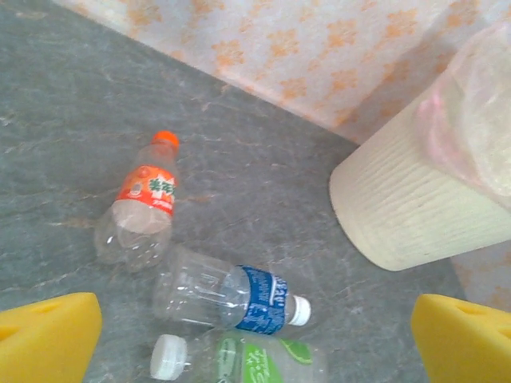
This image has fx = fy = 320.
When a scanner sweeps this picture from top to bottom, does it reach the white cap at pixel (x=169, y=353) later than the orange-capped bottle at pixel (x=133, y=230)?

yes

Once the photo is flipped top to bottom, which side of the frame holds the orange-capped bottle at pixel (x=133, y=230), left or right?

left

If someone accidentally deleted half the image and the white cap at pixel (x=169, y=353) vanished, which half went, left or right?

left

